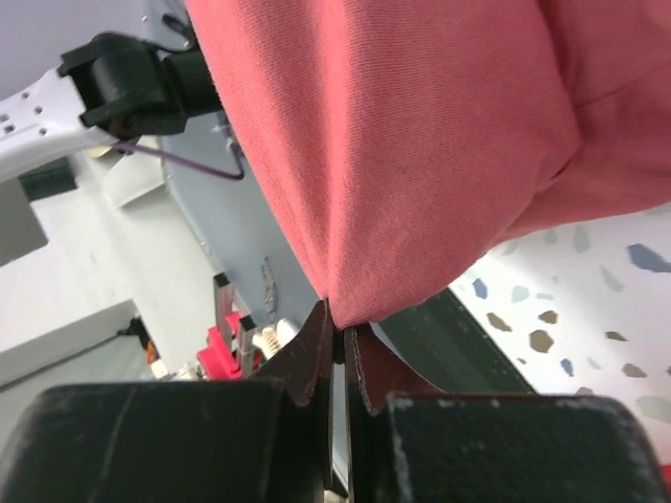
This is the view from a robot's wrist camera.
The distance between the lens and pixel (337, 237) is 13 centimetres.
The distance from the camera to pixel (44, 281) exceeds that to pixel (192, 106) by 209 centimetres.
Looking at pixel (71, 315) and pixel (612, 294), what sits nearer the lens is pixel (612, 294).
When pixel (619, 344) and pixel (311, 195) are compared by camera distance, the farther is pixel (619, 344).
